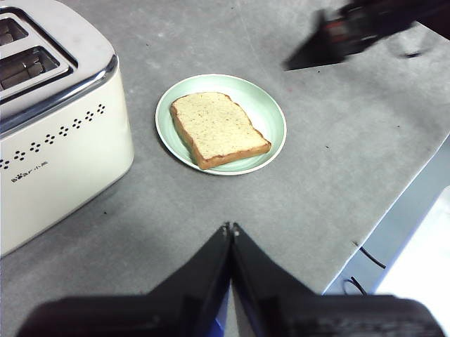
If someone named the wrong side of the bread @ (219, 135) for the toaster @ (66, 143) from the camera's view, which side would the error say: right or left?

right

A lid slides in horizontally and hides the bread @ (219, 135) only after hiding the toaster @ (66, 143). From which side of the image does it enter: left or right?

left

